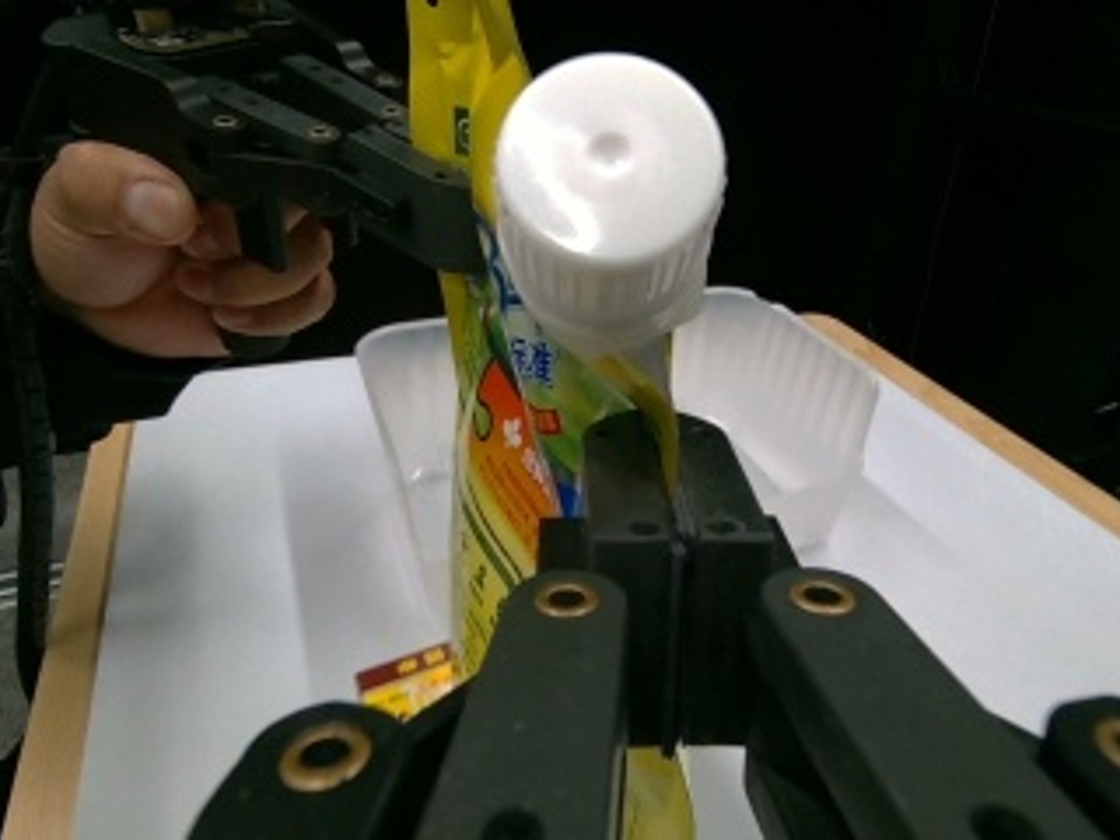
1. For a two-finger grasp, how wide is the white screw cap (mm)? Number only.
25
2. What's the distance from my viewpoint to the pouch (mm)? Number only.
175
